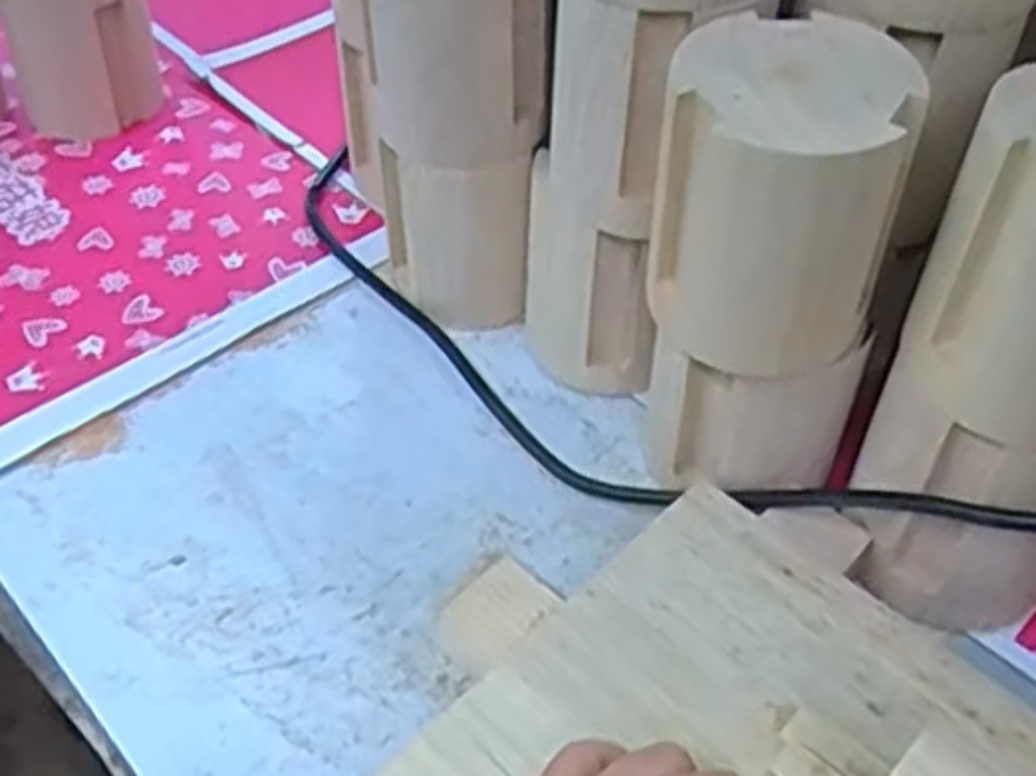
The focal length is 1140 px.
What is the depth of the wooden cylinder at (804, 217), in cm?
39.2
